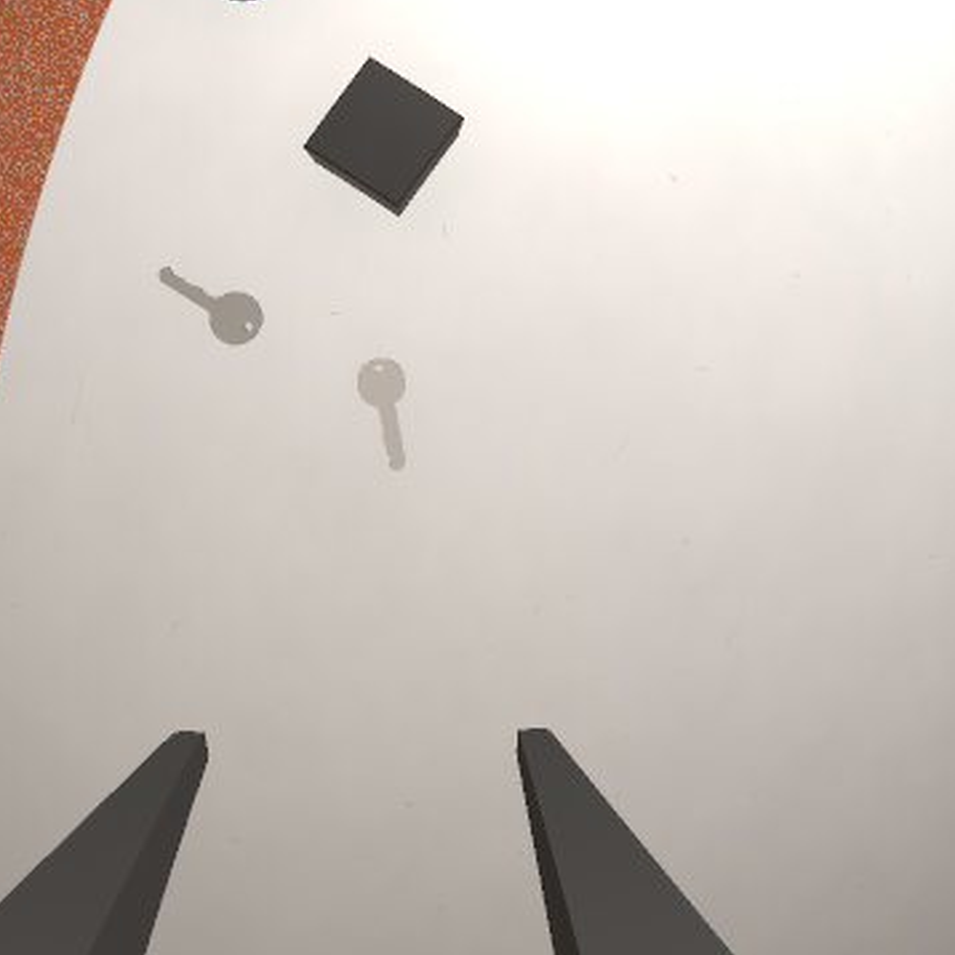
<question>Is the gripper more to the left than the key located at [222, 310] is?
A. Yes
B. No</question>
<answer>B.</answer>
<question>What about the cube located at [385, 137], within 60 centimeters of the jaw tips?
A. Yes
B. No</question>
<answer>A.</answer>
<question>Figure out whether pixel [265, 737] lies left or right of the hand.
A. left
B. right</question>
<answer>A.</answer>
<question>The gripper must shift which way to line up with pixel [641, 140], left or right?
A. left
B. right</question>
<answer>B.</answer>
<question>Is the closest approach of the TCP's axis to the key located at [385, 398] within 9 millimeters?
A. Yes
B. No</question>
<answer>B.</answer>
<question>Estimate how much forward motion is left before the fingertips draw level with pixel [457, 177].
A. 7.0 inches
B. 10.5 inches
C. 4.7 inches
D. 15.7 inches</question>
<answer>B.</answer>
